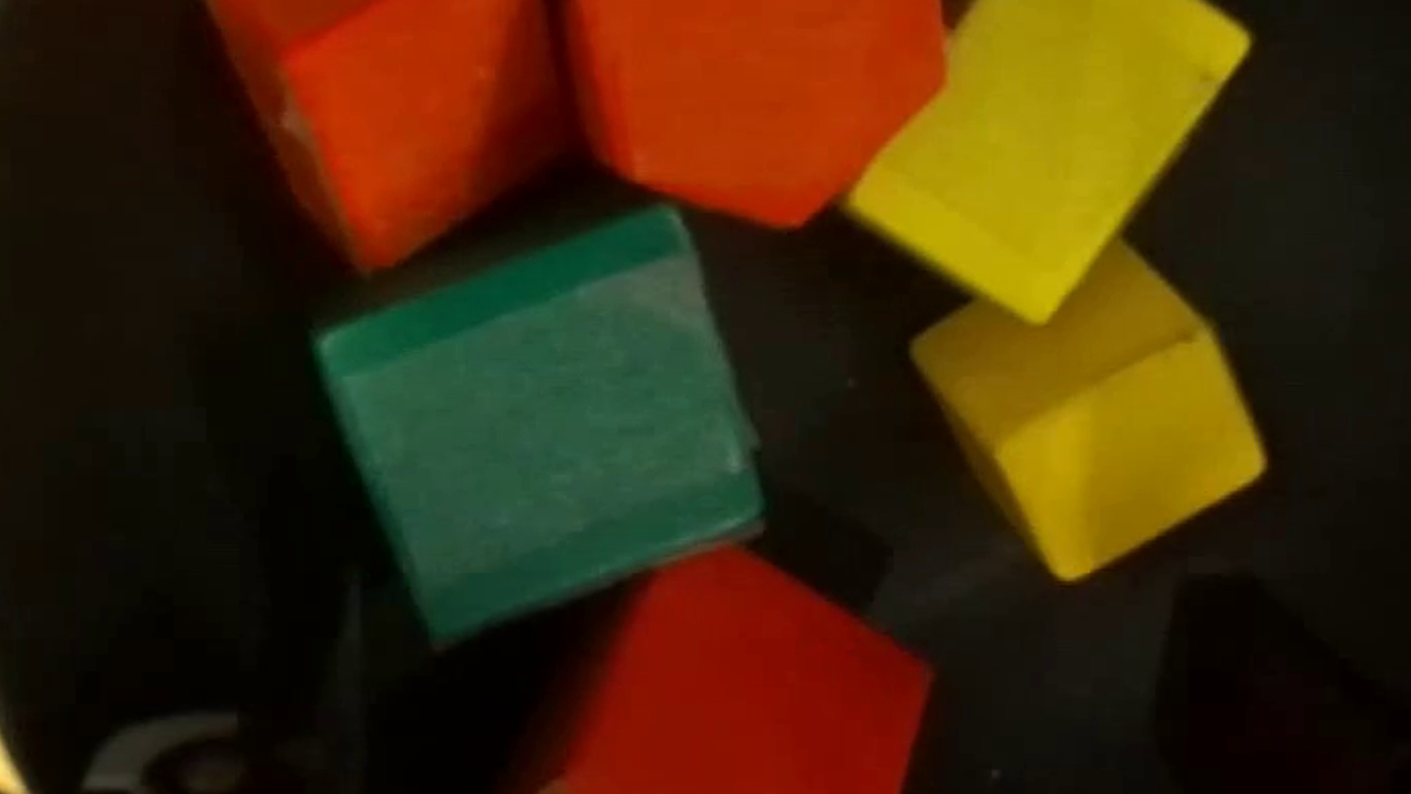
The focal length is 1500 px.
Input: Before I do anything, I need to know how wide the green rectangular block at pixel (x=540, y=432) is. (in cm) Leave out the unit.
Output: 3.9
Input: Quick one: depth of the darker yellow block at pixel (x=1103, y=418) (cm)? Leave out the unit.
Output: 16.9
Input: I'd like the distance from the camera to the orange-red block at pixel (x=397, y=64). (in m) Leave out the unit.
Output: 0.141
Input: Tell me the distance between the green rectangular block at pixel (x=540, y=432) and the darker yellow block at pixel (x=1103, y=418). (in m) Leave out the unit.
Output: 0.066
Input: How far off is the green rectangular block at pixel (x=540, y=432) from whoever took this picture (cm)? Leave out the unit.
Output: 15.2
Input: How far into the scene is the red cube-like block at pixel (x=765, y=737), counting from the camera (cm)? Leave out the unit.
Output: 16.2
